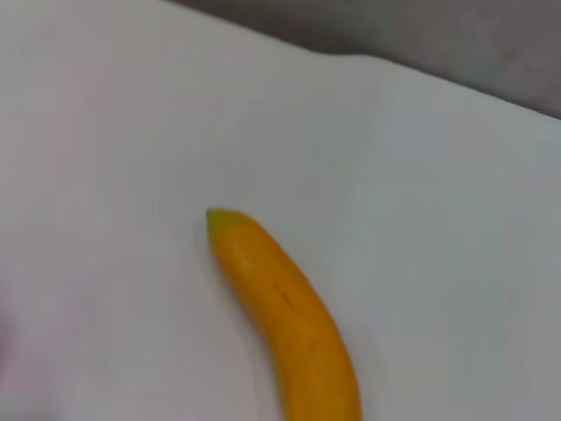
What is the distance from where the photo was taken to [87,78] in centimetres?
40.6

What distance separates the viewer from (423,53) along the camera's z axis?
480 millimetres

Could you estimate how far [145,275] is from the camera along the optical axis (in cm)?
30.7

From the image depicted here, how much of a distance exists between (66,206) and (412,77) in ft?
1.027

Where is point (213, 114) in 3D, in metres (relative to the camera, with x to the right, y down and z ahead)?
(-0.056, -0.075, 0.409)

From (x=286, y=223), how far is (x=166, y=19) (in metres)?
0.250

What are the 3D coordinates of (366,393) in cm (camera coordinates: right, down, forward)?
(4.3, 9.8, 28.7)

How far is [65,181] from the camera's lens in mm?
341

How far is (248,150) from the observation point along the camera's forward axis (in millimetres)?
388

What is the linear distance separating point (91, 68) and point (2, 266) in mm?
181

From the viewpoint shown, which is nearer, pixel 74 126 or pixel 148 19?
pixel 74 126

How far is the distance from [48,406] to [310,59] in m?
0.346

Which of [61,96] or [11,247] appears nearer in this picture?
[11,247]

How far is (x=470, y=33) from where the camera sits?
1.473ft

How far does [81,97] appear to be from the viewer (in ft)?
1.285

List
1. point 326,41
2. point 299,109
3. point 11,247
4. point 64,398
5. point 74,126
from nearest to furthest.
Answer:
point 64,398
point 11,247
point 74,126
point 299,109
point 326,41

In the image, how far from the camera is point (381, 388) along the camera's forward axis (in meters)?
0.290

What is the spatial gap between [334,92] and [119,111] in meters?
0.177

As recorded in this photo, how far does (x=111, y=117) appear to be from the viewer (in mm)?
385

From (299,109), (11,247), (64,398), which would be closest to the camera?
(64,398)

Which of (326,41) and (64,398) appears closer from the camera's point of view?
(64,398)

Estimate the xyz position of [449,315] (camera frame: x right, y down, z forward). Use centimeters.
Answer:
(9.9, 6.3, 32.5)

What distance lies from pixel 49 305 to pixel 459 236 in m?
0.262
